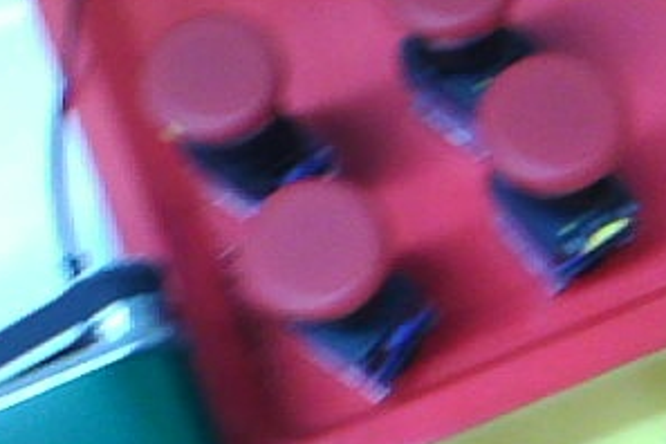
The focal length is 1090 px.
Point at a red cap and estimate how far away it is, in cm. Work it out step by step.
Position in the image: (310, 263)
Edge pixels: (241, 250), (384, 250)
Size in pixels = 384 - 241 = 143 px
Real size ≈ 3.6 cm
Depth = focal length × real size / size in pixels = 1090 × 3.6 / 143 = 27.4 cm
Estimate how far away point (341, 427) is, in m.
0.30
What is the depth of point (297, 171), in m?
0.33
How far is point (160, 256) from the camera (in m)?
0.33
